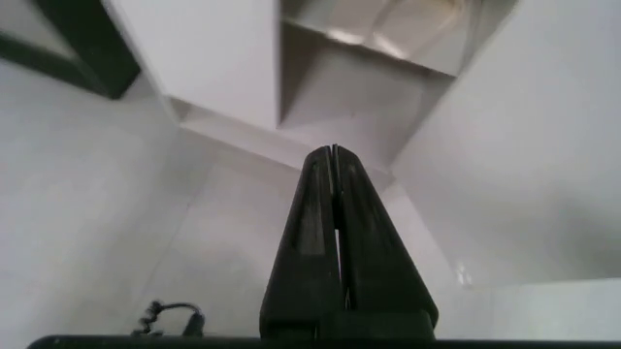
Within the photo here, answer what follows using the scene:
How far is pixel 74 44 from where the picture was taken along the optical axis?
67.6 centimetres

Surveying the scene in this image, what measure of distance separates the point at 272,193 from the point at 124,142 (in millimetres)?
436

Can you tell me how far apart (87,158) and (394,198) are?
81.3cm

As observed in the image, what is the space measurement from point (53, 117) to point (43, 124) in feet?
0.105

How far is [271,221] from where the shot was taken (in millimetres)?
783

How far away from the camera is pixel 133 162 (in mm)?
841

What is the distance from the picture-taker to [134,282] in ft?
2.405

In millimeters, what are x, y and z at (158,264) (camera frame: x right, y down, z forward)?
(-356, 216, 747)

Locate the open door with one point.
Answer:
(525, 145)

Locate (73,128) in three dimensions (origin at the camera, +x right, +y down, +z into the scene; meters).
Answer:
(-0.656, -0.125, 0.874)

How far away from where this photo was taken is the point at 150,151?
854 mm

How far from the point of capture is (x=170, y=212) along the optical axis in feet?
2.596

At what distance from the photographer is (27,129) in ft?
2.861

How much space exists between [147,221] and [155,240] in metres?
0.055

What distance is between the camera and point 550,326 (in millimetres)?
682
